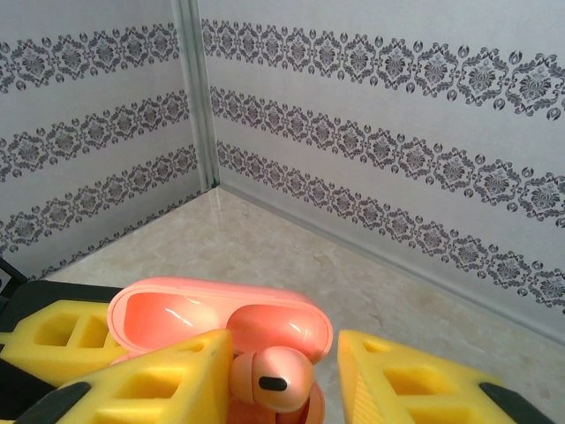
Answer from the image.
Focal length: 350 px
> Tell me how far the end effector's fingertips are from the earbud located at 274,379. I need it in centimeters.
The gap is 1.0 cm.
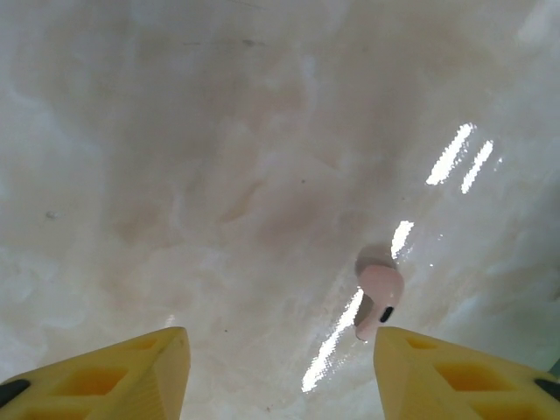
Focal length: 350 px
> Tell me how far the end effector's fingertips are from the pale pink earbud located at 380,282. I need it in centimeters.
The gap is 5.1 cm.
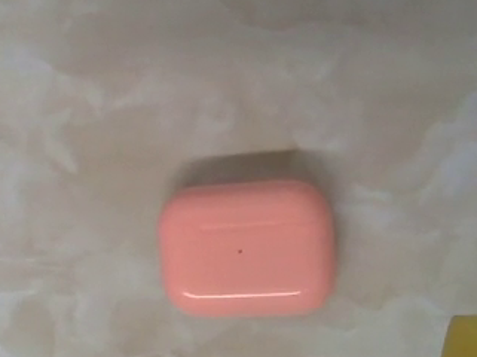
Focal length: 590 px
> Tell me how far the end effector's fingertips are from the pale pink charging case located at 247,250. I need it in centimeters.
The gap is 10.1 cm.
